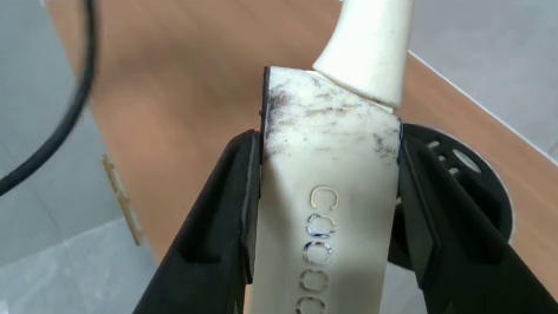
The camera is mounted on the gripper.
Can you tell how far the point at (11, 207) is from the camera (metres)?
1.094 metres
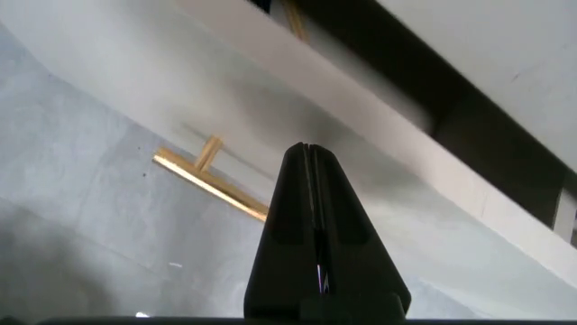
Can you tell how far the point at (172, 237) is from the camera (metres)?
0.541 metres
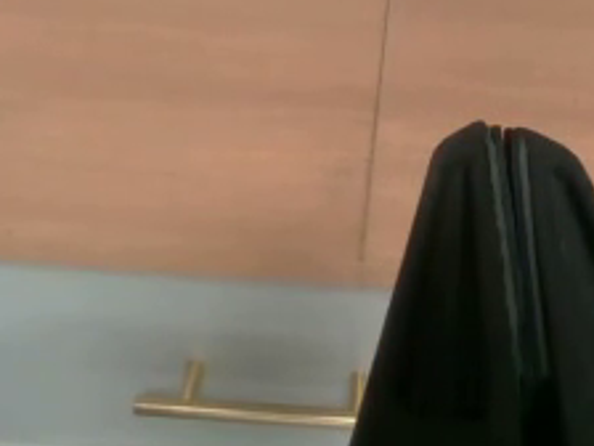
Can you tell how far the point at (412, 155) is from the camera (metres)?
0.402 metres
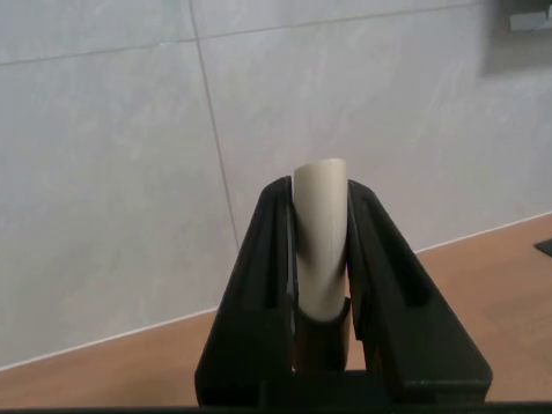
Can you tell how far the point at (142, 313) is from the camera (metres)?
0.558 metres
